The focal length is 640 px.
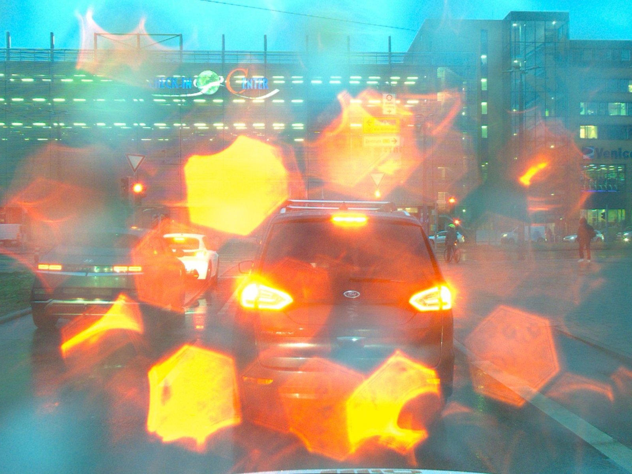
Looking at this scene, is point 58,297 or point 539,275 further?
point 539,275

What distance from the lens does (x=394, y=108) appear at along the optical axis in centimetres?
2705

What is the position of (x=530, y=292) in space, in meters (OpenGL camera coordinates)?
(4.91, -1.20, -14.45)

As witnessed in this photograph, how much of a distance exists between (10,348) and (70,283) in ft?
3.86

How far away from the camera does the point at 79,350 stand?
9631 mm

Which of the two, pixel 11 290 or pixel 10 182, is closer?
pixel 11 290

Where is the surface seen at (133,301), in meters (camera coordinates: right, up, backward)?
(-2.79, -0.94, -9.86)

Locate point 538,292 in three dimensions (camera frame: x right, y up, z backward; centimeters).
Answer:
(513, -121, -1449)

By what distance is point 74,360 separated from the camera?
9.61m

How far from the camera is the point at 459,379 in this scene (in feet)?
15.4

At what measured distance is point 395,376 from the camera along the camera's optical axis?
15.3 feet

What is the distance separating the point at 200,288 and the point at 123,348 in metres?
8.03

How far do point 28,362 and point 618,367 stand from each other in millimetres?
8091

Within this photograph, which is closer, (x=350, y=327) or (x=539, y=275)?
(x=350, y=327)

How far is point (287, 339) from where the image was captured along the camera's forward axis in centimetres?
465

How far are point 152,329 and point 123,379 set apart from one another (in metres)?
0.82

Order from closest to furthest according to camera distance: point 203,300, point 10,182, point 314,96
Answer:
point 203,300 < point 314,96 < point 10,182

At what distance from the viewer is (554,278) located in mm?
17753

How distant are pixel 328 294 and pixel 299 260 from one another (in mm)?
335

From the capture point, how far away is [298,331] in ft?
15.3

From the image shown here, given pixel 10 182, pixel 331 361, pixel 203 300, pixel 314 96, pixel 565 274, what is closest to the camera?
pixel 331 361

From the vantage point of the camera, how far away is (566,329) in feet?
32.4

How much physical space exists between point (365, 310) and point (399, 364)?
0.45 meters
